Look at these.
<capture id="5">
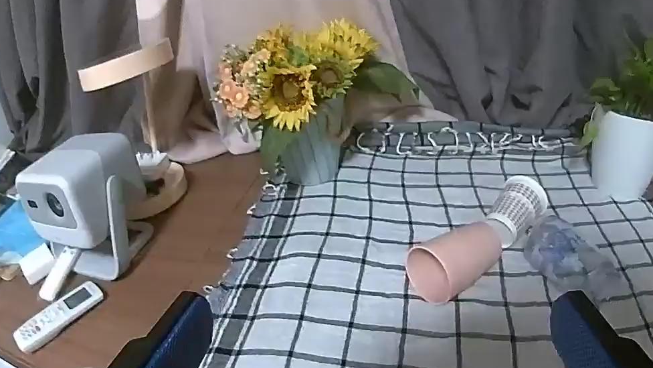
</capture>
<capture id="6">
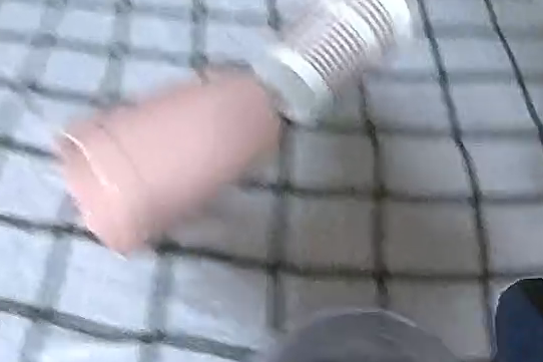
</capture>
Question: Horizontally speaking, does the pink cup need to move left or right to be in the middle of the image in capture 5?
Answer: left

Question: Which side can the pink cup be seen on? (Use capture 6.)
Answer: left

